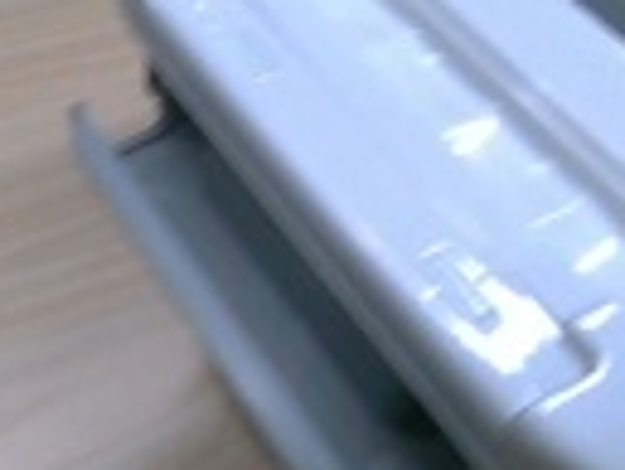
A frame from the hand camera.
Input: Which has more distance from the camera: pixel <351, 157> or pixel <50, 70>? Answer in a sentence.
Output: Comparing pixel <351, 157> and pixel <50, 70>, the more distant object is pixel <50, 70>.
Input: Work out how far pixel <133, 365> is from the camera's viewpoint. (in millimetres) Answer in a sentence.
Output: The range from the camera to pixel <133, 365> is 284mm.
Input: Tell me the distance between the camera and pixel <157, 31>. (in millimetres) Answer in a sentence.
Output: Judging by eye, pixel <157, 31> is 174mm from the camera.
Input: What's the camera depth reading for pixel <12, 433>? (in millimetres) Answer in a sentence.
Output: Pixel <12, 433> sits 265mm from the camera.
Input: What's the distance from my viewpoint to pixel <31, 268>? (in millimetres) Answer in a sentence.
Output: The distance from the camera to pixel <31, 268> is 301mm.
